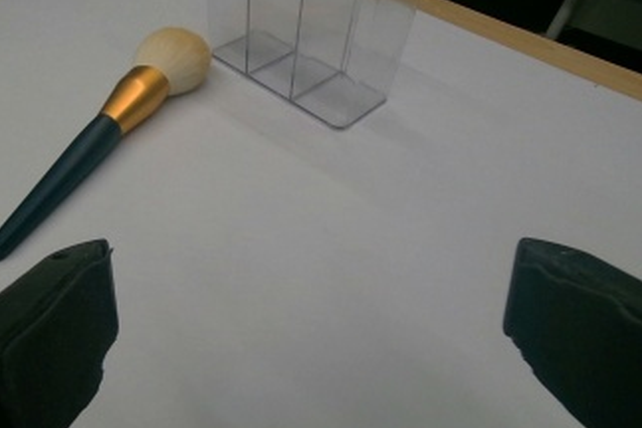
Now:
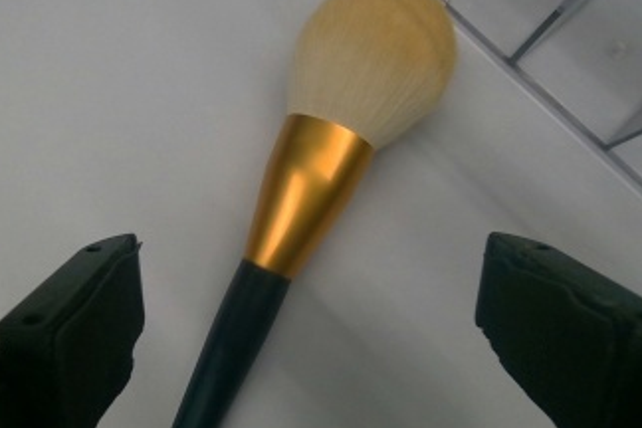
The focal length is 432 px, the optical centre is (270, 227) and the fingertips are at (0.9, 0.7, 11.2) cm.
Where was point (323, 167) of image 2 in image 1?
[150, 79]
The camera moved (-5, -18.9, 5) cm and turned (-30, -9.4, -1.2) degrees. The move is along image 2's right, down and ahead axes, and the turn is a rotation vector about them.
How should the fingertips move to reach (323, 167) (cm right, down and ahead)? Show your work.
Match in image 1: (150, 79)
Lens distortion: small
With the camera's turn undone = (150, 79) rotated by (30, 9.4, 1.2) degrees = (198, -256)
Parallax in y = -256 − 167 = -423 px
Pixels from centre = -256 − 227 = -483 px
Depth = (focal length × move down − pixels from centre × move ahead) ÷ parallax = (432 × (-18.9) − (-483) × 5) ÷ (-423) = (-8164.8 − (-2415)) ÷ (-423) = -5749.8 ÷ (-423) = 13.6 cm
Right of the camera = (x − centre x) × depth ÷ focal length = (323 − 270) × 13.6 ÷ 432 = 1.7 cm
Down from the camera = (y − centre y) × depth ÷ focal length = (167 − 227) × 13.6 ÷ 432 = -1.9 cm
From the fingertips = (right, down, depth) − fingertips = (1.7, -1.9, 13.6) − (0.9, 0.7, 11.2) = (0.8, -2.6, 2.4) cm
Between the fingers? no
